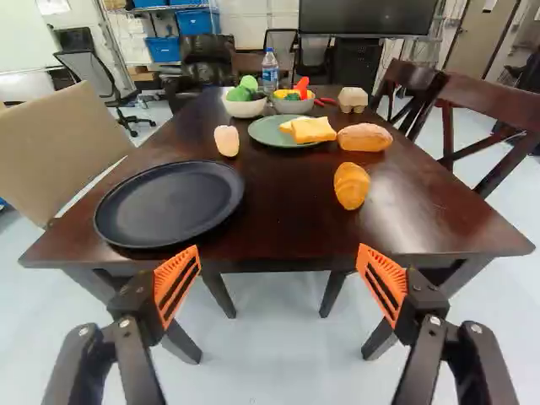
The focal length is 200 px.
Q1. How much jaw opening does the oval tan bread loaf require? [centimeters] A rough figure will do. Use a full sentence.
A1. The oval tan bread loaf has a width of 7 centimetres.

Q2. Next: the oval tan bread loaf or the golden-brown ridged croissant, which is closer to the camera? Use a full sentence.
A2. Comparing how far the oval tan bread loaf and the golden-brown ridged croissant are from the camera, the nearer is the golden-brown ridged croissant.

Q3. Which of the empty round black plate near (170, 205) or the round green plate near (268, 136) is the shorter distance from the camera? Use a full sentence.
A3. Of the empty round black plate near (170, 205) and the round green plate near (268, 136), the one in front from the camera's view is the empty round black plate.

Q4. Give me the range from the camera to the dark brown wooden table. [centimeters] A rough figure will do. Use a full sentence.
A4. The distance between the camera and the dark brown wooden table comes out to 33 centimetres.

Q5. Longest side of the oval tan bread loaf — how long? [centimeters] A rough figure will do. Use a full sentence.
A5. Lengthwise, the oval tan bread loaf comes in at around 13 centimetres.

